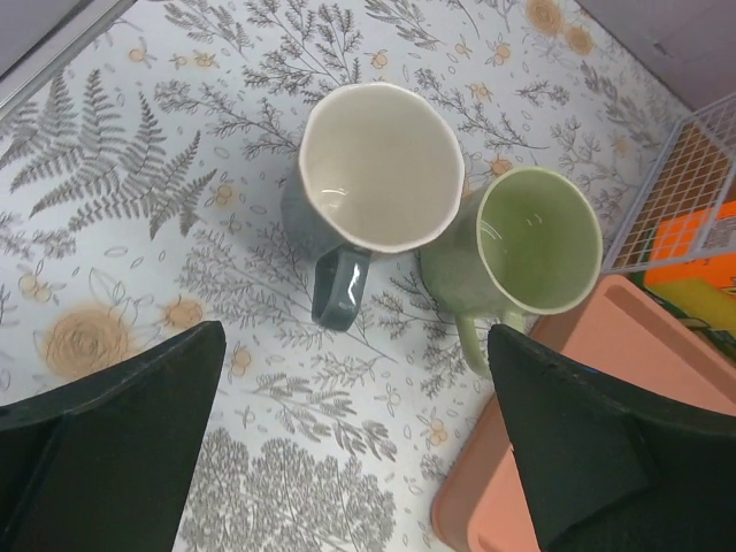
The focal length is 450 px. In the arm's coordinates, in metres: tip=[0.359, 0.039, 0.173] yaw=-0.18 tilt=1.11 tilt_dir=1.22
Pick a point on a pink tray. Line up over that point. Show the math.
Pink tray: at (619, 332)
Spot straight below the gripper: (281, 354)
Offset right in the picture ≈ 0.261 m
Offset up in the picture ≈ 0.019 m
Picture right, in the arm's axes = (cos(yaw), sin(yaw)) = (cos(-0.18), sin(-0.18)) = (0.984, -0.179)
Picture up, in the arm's axes = (-sin(yaw), cos(yaw)) = (0.179, 0.984)
Move = offset right · picture right + offset up · picture up = 0.261 · (0.984, -0.179) + 0.019 · (0.179, 0.984) = (0.260, -0.028) m
Goal = tip + move = (0.359, 0.039) + (0.260, -0.028) = (0.619, 0.011) m
Distance to move = √(0.260² + (-0.028)²) = 0.262 m
Lined up before moving (within 0.02 m)? 0.262 ≥ 0.02, so no
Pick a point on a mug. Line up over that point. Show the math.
Mug: at (374, 186)
Spot straight below the gripper: (281, 354)
Offset right in the picture ≈ 0.044 m
Offset up in the picture ≈ 0.098 m
Picture right, in the arm's axes = (cos(yaw), sin(yaw)) = (cos(-0.18), sin(-0.18)) = (0.984, -0.179)
Picture up, in the arm's axes = (-sin(yaw), cos(yaw)) = (0.179, 0.984)
Move = offset right · picture right + offset up · picture up = 0.044 · (0.984, -0.179) + 0.098 · (0.179, 0.984) = (0.061, 0.089) m
Goal = tip + move = (0.359, 0.039) + (0.061, 0.089) = (0.420, 0.128) m
Distance to move = √(0.061² + 0.089²) = 0.108 m
Lined up before moving (within 0.02 m)? 0.108 ≥ 0.02, so no
